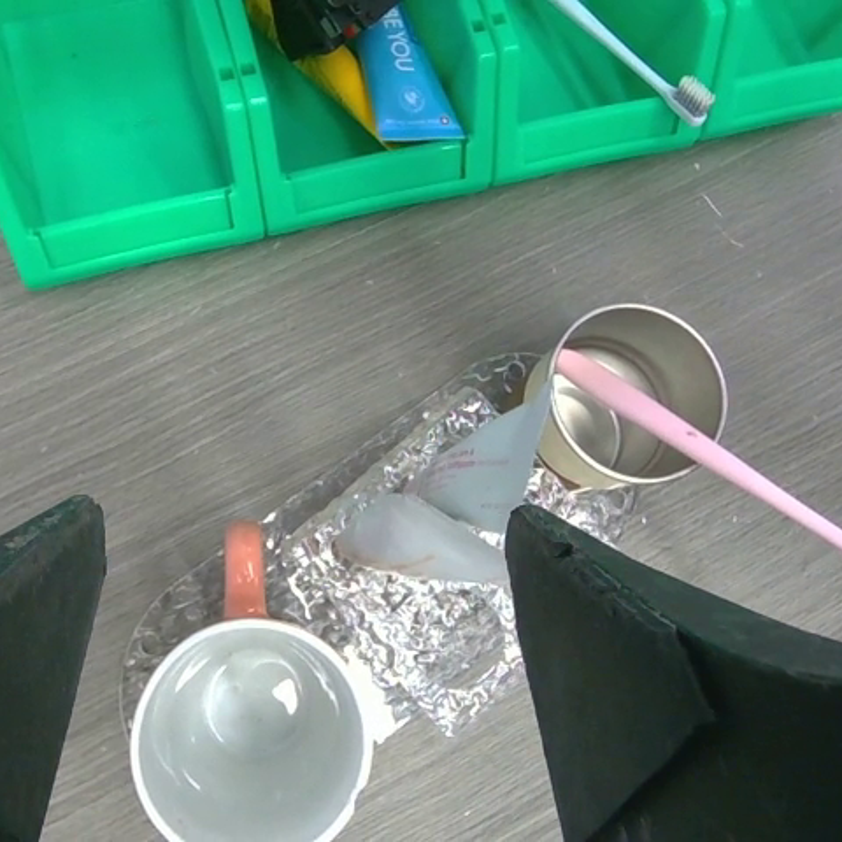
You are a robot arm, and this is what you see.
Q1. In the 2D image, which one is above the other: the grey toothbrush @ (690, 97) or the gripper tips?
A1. The grey toothbrush @ (690, 97).

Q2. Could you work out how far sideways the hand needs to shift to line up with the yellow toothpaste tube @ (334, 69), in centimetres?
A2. Right 1.2 centimetres.

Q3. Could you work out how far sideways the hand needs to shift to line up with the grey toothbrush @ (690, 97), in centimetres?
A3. Right 19.0 centimetres.

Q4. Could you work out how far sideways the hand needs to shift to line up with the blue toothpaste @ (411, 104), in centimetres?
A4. Right 5.0 centimetres.

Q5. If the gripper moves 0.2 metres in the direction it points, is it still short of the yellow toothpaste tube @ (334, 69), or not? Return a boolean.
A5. True

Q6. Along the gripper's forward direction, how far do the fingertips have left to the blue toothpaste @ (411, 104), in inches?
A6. 11.1 inches.

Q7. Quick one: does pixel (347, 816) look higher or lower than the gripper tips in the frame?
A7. Lower.

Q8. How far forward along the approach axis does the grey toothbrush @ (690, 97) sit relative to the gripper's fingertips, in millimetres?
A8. 284 millimetres.

